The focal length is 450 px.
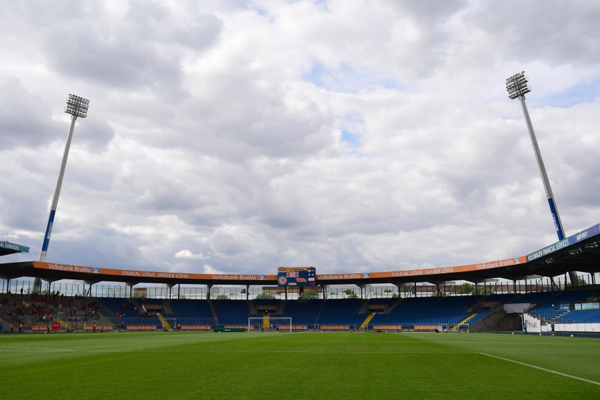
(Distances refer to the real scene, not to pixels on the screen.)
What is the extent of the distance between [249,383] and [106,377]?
3.97 meters

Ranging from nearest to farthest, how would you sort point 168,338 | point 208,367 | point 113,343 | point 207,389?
point 207,389
point 208,367
point 113,343
point 168,338

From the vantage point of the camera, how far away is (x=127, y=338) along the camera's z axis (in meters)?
39.3

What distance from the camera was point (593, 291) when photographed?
194 feet

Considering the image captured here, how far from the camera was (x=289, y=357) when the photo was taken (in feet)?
60.0

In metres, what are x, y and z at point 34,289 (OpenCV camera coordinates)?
(-43.45, 14.66, 74.06)

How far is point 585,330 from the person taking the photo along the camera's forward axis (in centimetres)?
4553

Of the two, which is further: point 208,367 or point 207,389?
point 208,367

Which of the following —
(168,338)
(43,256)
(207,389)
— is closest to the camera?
(207,389)

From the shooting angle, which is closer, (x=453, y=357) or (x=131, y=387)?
(x=131, y=387)

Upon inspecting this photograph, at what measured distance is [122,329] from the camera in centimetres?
7169

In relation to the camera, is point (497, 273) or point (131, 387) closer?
point (131, 387)

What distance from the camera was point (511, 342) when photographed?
3119 cm

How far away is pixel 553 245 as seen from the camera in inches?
1951

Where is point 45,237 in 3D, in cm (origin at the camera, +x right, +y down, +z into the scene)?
(-3889, 566, 6925)

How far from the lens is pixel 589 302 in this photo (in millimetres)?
53094

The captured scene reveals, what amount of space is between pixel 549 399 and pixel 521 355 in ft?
37.7

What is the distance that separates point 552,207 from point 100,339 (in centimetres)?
5964

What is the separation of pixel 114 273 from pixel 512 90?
69312 mm

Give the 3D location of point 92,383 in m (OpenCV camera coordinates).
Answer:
(-5.02, 4.43, 10.95)

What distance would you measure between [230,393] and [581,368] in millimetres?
11134

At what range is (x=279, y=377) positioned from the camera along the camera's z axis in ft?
39.5

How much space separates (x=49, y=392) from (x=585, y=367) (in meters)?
15.0
